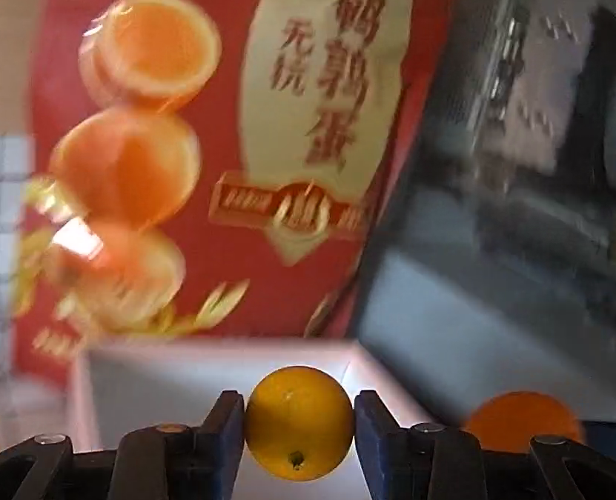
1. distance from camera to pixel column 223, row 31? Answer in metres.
0.308 m
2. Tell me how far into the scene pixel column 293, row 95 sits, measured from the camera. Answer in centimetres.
33.5 cm
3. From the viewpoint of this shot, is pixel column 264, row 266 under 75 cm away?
yes
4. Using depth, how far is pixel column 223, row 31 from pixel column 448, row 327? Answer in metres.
0.262 m
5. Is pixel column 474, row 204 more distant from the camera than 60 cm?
no
